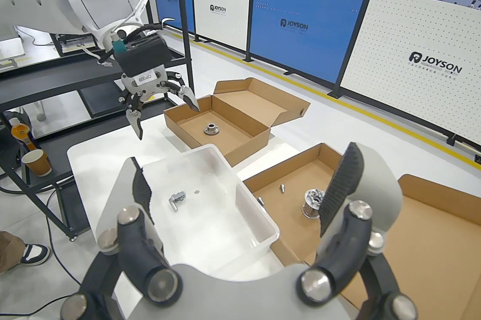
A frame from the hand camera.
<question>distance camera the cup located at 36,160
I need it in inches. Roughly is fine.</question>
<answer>28 in</answer>
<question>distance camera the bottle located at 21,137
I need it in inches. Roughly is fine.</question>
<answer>29 in</answer>
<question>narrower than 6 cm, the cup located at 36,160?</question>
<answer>no</answer>
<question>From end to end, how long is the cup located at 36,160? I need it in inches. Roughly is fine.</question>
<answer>4 in</answer>
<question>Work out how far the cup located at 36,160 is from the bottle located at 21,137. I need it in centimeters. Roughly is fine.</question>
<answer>12 cm</answer>
